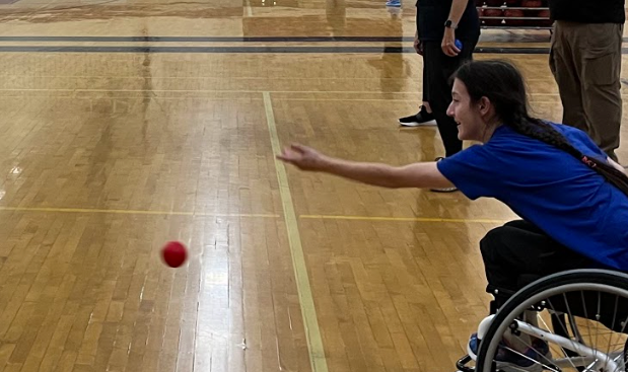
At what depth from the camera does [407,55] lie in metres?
12.5

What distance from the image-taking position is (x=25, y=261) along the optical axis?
5228 mm

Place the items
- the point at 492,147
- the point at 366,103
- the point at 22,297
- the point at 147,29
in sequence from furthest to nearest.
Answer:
the point at 147,29 > the point at 366,103 > the point at 22,297 > the point at 492,147

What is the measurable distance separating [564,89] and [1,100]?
5.15 m

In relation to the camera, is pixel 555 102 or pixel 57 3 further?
pixel 57 3

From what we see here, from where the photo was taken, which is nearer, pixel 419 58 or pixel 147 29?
pixel 419 58

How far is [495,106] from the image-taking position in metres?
3.37

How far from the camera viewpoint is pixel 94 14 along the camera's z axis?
16.7 meters

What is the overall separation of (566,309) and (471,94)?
0.70 meters

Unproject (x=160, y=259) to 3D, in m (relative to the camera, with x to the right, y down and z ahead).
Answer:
(-0.75, 0.36, 5.31)

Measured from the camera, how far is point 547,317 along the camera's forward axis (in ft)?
14.4

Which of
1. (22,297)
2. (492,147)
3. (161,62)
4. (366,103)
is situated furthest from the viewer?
(161,62)

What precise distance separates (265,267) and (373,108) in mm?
4253

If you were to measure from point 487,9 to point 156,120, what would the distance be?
747cm

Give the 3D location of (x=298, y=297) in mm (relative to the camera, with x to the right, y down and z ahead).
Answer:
(-70, 492, 4859)

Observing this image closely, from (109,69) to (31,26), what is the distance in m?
4.36

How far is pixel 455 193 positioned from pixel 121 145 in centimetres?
251

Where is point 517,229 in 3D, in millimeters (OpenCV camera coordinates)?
(621, 133, 3463)

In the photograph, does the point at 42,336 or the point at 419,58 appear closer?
the point at 42,336

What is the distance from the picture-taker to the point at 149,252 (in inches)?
214

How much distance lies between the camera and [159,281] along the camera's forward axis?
5010mm

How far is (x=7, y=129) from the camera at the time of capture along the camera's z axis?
826cm

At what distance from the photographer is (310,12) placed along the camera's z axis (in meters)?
17.0
